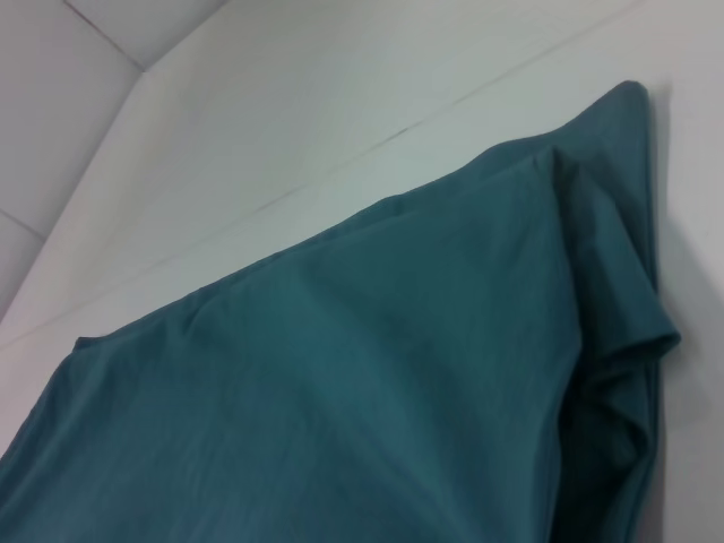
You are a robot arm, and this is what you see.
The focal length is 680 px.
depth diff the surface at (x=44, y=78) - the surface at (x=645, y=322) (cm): 90.7
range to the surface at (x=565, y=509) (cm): 23.8
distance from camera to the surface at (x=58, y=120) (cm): 116.0
